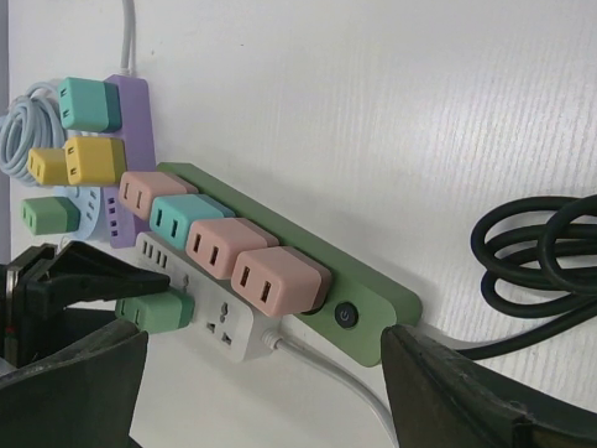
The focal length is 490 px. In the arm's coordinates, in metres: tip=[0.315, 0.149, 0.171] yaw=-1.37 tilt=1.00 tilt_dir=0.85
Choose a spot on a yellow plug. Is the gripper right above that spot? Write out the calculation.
Yellow plug: at (95, 159)
Spot straight below the gripper: (467, 273)
Gap right in the image ≈ -0.292 m
Gap up in the image ≈ 0.073 m
Image right, in the arm's axes = (cos(yaw), sin(yaw)) = (cos(-1.37), sin(-1.37)) = (0.199, -0.980)
Image up, in the arm's axes = (-sin(yaw), cos(yaw)) = (0.980, 0.199)
Move = gap right · image right + gap up · image up = -0.292 · (0.199, -0.980) + 0.073 · (0.980, 0.199) = (0.013, 0.301) m
Target = tip + move = (0.315, 0.149) + (0.013, 0.301) = (0.328, 0.450) m
Distance to move = √(0.013² + 0.301²) = 0.301 m
Lined up (within 0.02 m)? 0.301 ≥ 0.02, so no
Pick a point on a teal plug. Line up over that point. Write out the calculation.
Teal plug: at (88, 100)
Spot straight below the gripper: (467, 273)
Gap right in the image ≈ -0.303 m
Gap up in the image ≈ 0.122 m
Image right, in the arm's axes = (cos(yaw), sin(yaw)) = (cos(-1.37), sin(-1.37)) = (0.199, -0.980)
Image up, in the arm's axes = (-sin(yaw), cos(yaw)) = (0.980, 0.199)
Move = gap right · image right + gap up · image up = -0.303 · (0.199, -0.980) + 0.122 · (0.980, 0.199) = (0.059, 0.321) m
Target = tip + move = (0.315, 0.149) + (0.059, 0.321) = (0.374, 0.470) m
Distance to move = √(0.059² + 0.321²) = 0.326 m
Lined up to begin with (within 0.02 m)? 0.326 ≥ 0.02, so no
